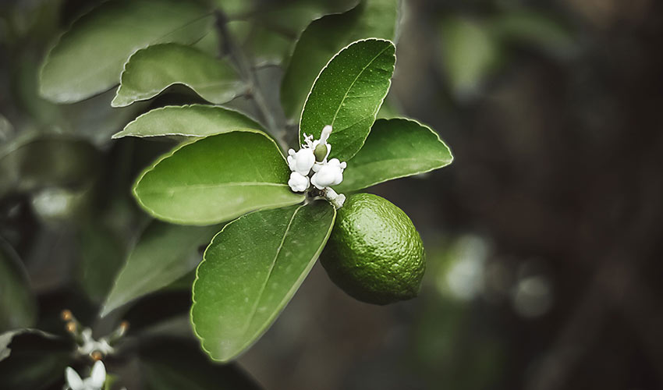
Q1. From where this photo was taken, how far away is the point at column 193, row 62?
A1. 14.4 inches.

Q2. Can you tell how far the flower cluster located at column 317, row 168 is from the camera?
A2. Depth: 12.4 inches.

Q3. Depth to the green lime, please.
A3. The depth is 12.2 inches.

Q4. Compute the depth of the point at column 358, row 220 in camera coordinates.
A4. 12.3 inches, roughly.

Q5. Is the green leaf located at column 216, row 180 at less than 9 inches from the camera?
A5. no

